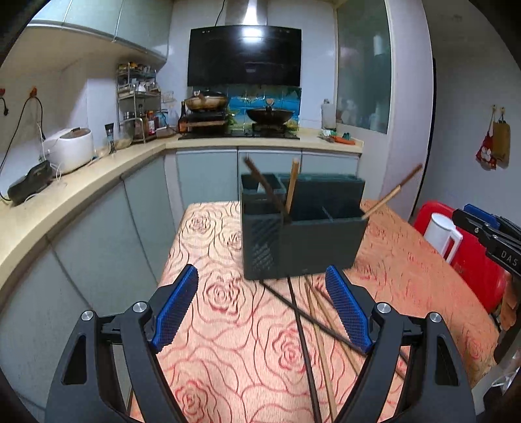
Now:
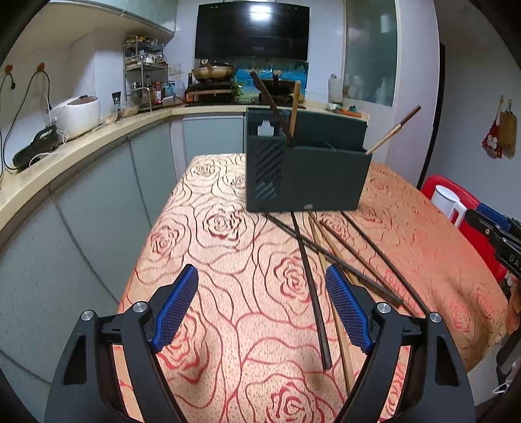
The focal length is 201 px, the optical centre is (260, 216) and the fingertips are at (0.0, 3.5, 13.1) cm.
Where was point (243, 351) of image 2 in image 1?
[249, 415]
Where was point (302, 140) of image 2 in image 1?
[298, 209]
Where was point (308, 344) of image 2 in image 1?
[303, 407]
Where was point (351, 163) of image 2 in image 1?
[348, 228]
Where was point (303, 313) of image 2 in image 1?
[298, 382]
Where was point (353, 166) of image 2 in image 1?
[349, 230]
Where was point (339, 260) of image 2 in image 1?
[333, 329]
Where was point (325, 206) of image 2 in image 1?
[320, 268]
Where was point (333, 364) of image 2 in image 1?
[324, 421]
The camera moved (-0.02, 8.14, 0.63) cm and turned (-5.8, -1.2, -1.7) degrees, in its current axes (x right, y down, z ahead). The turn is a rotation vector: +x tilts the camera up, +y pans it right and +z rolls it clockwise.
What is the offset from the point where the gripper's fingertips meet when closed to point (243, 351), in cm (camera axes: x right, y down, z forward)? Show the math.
Match in image 1: (249, 415)
Lens distortion: too large to triangulate
Estimated depth ≈ 15.3 cm
Right of the camera ≈ -1.5 cm
Down from the camera ≈ 12.4 cm
From the fingertips = (right, down, depth) - fingertips = (-1.5, 12.4, 15.3) - (0.0, 3.5, 13.1) = (-1.5, 8.9, 2.2) cm
If I closed now, would that point be between the fingertips? no
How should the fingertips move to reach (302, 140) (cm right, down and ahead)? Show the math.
Match in image 1: (298, 209)
Lens distortion: too large to triangulate
Estimated depth ≈ 30.7 cm
Right of the camera ≈ 6.9 cm
Down from the camera ≈ -12.4 cm
From the fingertips = (right, down, depth) - fingertips = (6.9, -12.4, 30.7) - (0.0, 3.5, 13.1) = (6.9, -15.9, 17.6) cm
If I closed now, would that point be between the fingertips? no
